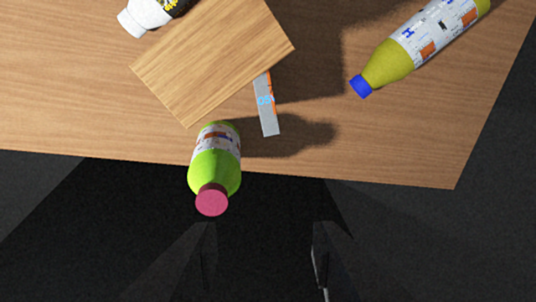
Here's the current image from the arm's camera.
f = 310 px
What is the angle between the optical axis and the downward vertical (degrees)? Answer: 26
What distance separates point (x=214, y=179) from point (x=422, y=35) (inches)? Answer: 11.0
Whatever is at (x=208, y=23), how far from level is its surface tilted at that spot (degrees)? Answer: 0
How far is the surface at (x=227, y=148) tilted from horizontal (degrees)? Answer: 90
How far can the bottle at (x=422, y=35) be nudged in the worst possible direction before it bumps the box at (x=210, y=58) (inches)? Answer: 4.7
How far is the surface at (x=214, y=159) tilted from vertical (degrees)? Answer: 27
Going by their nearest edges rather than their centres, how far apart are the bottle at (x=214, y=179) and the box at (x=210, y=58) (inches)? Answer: 2.6
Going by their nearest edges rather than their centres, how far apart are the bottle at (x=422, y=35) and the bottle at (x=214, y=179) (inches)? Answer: 6.3
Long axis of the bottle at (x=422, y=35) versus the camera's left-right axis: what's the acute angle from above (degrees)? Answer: 41
